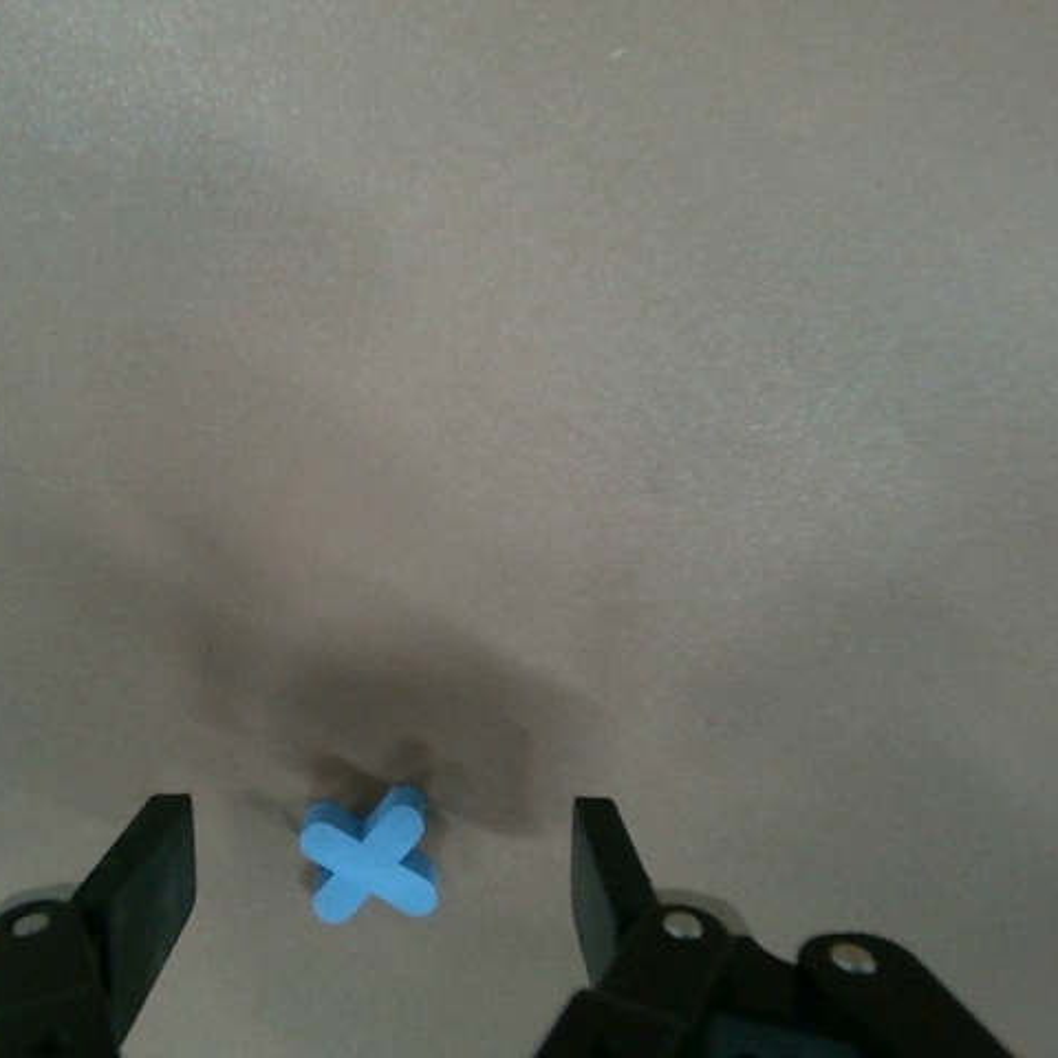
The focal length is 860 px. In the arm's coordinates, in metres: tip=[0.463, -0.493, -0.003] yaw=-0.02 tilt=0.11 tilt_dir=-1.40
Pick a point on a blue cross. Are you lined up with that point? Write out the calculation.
Blue cross: at (371, 858)
Going straight down, the gripper lands at: (380, 861)
Error right in the picture ≈ -0.001 m
Error up in the picture ≈ 0.006 m
Picture right, in the arm's axes = (cos(yaw), sin(yaw)) = (cos(-0.02), sin(-0.02)) = (1.000, -0.020)
Picture up, in the arm's axes = (-sin(yaw), cos(yaw)) = (0.020, 1.000)
Move = error right × picture right + error up × picture up = -0.001 × (1.000, -0.020) + 0.006 × (0.020, 1.000) = (-0.001, 0.006) m
Target = tip + move = (0.463, -0.493) + (-0.001, 0.006) = (0.462, -0.487) m
Length of the move = √((-0.001)² + 0.006²) = 0.006 m
Lined up (within 0.02 m)? 0.006 < 0.02, so yes
